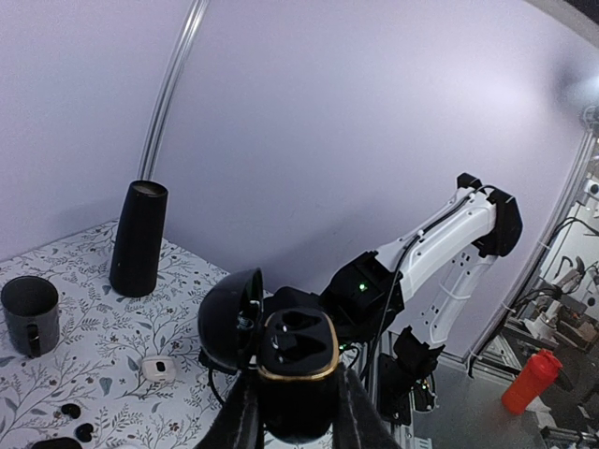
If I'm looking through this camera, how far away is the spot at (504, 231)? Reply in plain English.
Approximately 38.9 cm.
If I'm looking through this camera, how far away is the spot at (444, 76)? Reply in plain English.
Approximately 60.7 cm.
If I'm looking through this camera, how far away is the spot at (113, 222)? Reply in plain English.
Approximately 76.1 cm.
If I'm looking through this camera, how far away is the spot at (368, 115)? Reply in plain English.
Approximately 66.9 cm.
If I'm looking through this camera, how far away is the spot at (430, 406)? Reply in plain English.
Approximately 54.3 cm.
